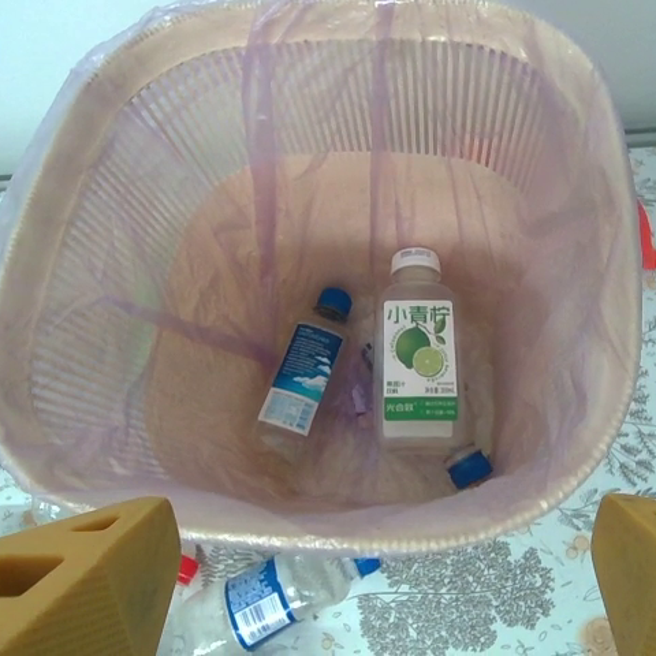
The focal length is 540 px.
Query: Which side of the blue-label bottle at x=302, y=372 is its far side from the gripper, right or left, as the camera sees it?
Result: left
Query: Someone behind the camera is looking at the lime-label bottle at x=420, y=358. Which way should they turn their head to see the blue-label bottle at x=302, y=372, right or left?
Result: left
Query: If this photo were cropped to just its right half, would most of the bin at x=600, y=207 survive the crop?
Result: yes
